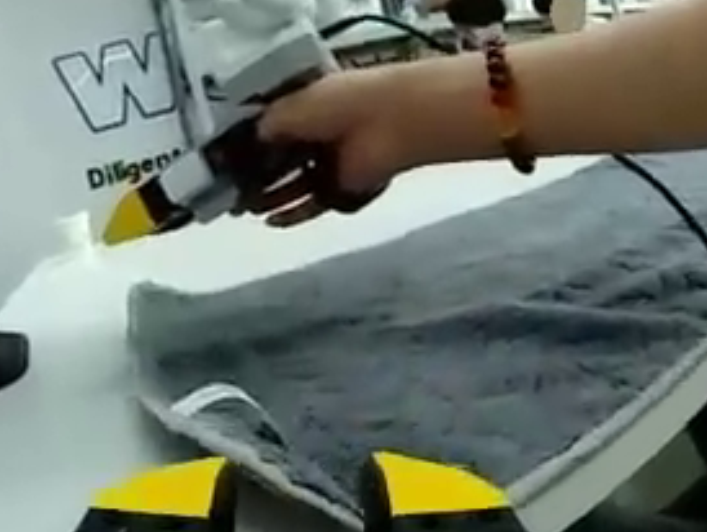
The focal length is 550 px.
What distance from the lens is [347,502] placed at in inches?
5.11

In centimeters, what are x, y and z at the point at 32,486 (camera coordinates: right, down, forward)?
(-14.0, 10.4, 20.0)

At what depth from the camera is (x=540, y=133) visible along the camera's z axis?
0.246 meters

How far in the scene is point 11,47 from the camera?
7.325ft

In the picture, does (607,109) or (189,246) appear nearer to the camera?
(607,109)

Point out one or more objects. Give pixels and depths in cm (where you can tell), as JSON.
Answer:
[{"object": "white table", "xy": [11, 466], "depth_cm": 22.0}, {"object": "grey towel", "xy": [540, 298]}]

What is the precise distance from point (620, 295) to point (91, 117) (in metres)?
2.821

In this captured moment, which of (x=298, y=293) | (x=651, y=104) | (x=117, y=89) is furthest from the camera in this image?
(x=117, y=89)

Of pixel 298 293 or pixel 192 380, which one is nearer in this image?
pixel 192 380

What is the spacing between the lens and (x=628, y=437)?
168 millimetres

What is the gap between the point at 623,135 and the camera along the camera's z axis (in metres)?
0.229

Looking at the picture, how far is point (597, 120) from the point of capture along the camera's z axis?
230 mm

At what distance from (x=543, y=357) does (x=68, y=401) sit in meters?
0.265

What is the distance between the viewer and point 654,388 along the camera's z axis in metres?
0.177

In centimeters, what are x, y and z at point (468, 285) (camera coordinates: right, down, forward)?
(7.1, 1.2, 33.2)

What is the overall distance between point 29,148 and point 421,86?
8.954ft

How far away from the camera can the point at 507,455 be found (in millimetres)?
168

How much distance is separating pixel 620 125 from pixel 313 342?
198mm
